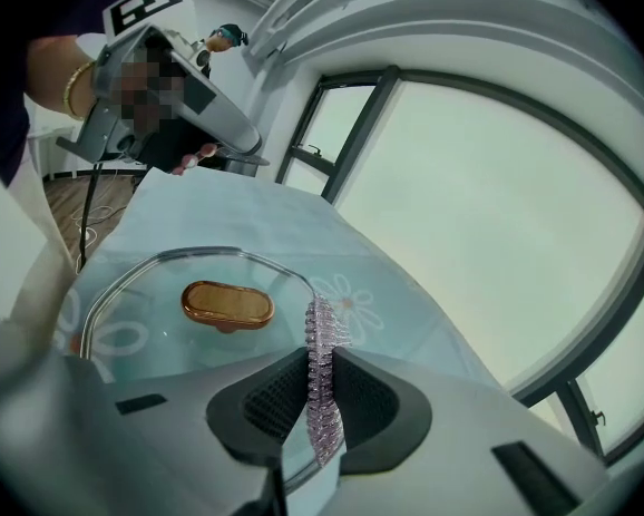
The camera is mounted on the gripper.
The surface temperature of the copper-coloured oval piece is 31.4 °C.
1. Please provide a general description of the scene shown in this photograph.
A gripper with two dark jaws is closed around a ridged, pinkish-silver object at the edge of a clear, rounded item on a table with a pale blue floral covering. A shiny copper-coloured oval piece is visible within the outline of the clear item. Behind the table, a person holds a grey device on the left, and large dark-framed windows are on the right.
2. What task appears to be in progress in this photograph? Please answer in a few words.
Gripping an object on a table
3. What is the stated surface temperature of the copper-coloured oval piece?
The stated surface temperature of the copper-coloured oval piece is 31.4 °C.
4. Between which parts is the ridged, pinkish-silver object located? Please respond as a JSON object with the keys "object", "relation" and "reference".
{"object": "ridged pinkish-silver object", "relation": "between", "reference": "dark gripper jaws"}
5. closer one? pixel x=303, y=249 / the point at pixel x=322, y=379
the point at pixel x=322, y=379
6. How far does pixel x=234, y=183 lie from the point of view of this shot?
approximately 54.4 cm
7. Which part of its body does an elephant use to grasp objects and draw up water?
Its trunk
